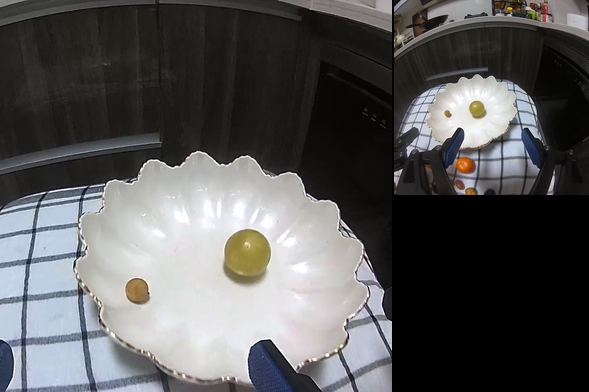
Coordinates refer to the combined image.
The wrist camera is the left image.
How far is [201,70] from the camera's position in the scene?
2.133ft

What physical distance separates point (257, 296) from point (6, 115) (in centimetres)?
59.2

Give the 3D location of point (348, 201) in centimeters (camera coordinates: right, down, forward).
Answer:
(38.1, -0.5, 68.8)

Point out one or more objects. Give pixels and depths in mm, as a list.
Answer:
- checked cloth [35, 366]: 207 mm
- grey bar handle [46, 162]: 633 mm

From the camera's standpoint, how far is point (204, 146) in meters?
0.773

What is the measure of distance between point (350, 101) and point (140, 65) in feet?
1.545

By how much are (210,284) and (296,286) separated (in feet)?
0.313

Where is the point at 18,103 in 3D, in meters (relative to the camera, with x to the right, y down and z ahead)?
(-0.355, -0.214, 0.539)

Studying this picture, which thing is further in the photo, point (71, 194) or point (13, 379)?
point (71, 194)

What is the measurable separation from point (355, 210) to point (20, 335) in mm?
716

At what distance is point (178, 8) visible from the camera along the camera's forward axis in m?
0.551

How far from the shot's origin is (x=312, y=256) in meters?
0.325

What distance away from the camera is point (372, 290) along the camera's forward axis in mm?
314

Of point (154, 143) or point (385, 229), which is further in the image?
point (154, 143)

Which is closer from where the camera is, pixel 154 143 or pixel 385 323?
pixel 385 323

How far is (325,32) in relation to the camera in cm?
62.5

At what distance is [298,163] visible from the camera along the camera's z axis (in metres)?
0.859

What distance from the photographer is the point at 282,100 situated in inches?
30.08
